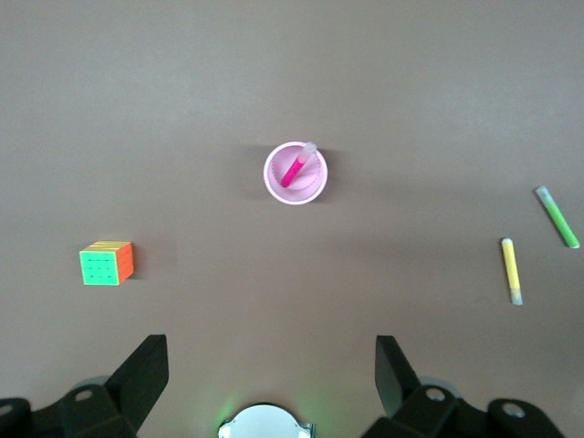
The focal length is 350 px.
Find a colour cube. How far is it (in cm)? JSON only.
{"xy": [108, 259], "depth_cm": 57.9}
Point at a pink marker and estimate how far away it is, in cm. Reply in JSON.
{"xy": [308, 150], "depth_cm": 49.4}
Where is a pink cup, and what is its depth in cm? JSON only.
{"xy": [311, 189], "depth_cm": 56.1}
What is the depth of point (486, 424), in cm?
9.7
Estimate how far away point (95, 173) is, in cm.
60.4
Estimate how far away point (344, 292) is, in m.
0.655
